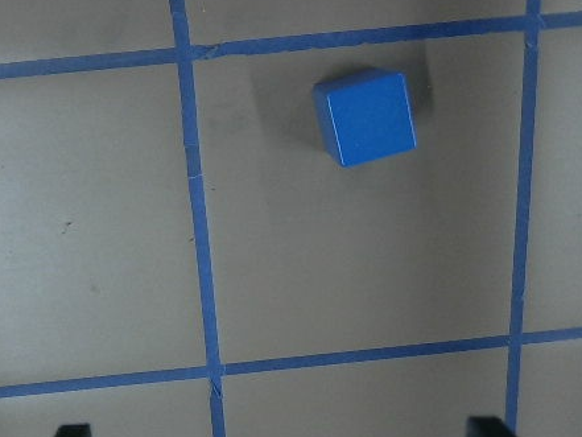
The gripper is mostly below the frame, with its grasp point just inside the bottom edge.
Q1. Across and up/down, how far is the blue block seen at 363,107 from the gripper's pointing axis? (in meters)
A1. Aligning the claw with the blue block seen at 363,107 in the gripper's own frame takes 0.069 meters to the right and 0.097 meters up.

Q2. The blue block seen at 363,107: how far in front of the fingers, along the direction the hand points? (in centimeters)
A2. Roughly 22.9 centimeters ahead of the tips.

